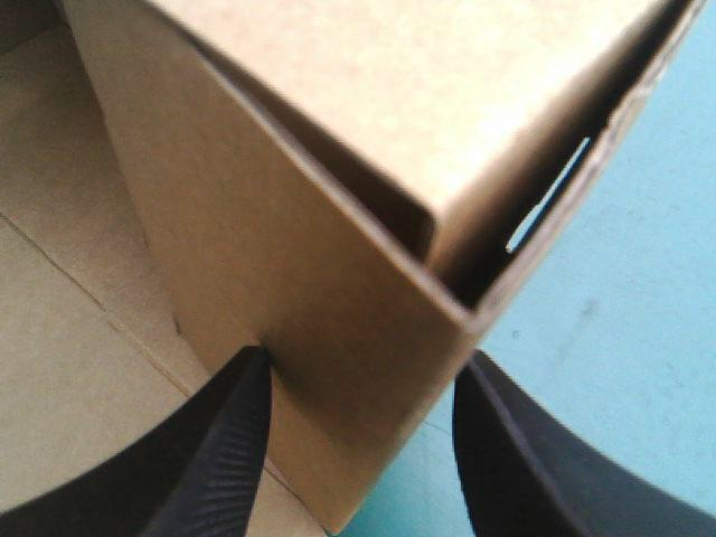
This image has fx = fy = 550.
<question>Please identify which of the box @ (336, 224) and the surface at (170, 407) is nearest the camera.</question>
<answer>The box @ (336, 224)</answer>
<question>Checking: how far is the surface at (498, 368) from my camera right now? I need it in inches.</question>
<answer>4.3 in</answer>
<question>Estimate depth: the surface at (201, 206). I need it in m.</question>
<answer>0.100 m</answer>
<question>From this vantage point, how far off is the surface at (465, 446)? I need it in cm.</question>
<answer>10.9 cm</answer>
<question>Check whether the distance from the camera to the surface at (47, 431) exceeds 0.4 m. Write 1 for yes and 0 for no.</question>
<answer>0</answer>
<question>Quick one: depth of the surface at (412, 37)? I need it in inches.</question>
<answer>2.7 in</answer>
